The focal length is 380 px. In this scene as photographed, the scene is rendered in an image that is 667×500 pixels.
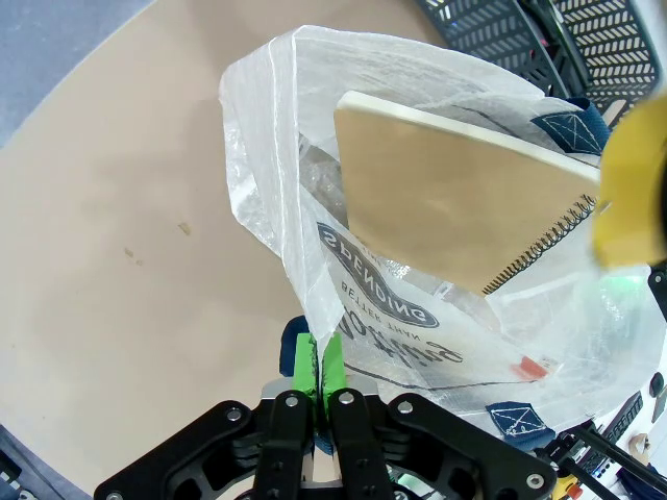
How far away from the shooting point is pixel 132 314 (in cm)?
33.2

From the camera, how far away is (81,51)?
93.1 cm

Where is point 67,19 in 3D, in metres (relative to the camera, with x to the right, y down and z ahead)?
(-0.913, -0.812, 0.876)

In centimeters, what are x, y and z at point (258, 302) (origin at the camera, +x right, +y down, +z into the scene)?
(-7.2, 4.6, 36.4)

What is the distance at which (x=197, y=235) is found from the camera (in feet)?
1.093

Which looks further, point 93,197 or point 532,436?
point 93,197

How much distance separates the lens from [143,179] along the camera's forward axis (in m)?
0.307

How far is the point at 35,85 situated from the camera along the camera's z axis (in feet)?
2.981

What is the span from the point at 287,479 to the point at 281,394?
0.035 meters

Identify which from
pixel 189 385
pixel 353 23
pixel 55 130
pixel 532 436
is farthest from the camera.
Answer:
pixel 189 385

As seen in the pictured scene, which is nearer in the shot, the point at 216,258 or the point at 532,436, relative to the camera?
the point at 532,436

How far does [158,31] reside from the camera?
275mm

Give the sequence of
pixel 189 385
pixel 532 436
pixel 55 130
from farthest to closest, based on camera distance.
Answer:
1. pixel 189 385
2. pixel 55 130
3. pixel 532 436

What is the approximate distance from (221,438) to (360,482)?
0.129ft

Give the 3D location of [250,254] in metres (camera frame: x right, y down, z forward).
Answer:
(-0.078, -0.001, 0.351)

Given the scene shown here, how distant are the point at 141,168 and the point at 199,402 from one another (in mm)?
249

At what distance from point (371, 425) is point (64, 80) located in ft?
1.222

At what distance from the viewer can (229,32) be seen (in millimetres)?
294

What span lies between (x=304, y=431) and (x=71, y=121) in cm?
34.0

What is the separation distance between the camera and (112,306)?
32.4 cm

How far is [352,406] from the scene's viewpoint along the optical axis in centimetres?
10.0

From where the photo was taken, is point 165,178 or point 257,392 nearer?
point 165,178

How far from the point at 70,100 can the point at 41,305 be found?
0.204 m
